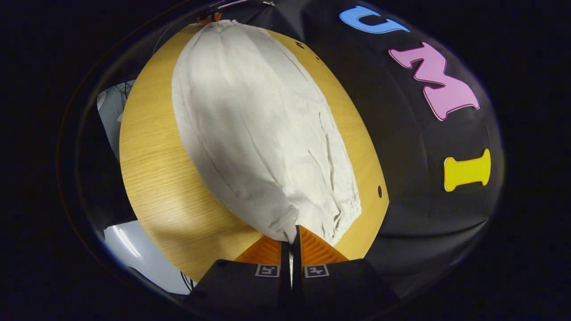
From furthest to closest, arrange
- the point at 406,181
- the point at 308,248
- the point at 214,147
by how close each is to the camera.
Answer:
the point at 406,181 > the point at 214,147 > the point at 308,248

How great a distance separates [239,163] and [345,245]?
11.88 inches

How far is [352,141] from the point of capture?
405mm

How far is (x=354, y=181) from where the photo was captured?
0.323 meters

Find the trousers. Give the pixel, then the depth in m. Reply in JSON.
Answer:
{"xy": [258, 125], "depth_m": 0.184}

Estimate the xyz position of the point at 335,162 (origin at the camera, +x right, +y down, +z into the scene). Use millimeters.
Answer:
(101, -5, 283)

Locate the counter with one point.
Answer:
(156, 178)

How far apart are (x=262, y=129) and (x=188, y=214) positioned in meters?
0.148

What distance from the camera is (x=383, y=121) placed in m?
0.500

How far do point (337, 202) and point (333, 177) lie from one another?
0.182 feet

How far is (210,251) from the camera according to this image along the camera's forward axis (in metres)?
0.110

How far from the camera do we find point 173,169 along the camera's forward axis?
0.113 m

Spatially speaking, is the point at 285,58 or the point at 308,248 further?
the point at 285,58

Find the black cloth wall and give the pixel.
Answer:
(424, 214)

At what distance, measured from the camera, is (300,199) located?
192mm

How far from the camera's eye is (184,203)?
4.38 inches

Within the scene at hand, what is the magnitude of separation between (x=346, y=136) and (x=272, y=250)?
38.7 centimetres

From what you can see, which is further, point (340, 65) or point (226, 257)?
point (340, 65)

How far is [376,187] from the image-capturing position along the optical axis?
47.3cm

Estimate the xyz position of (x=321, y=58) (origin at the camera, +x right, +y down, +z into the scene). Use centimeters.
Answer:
(18.5, -63.6, 54.1)
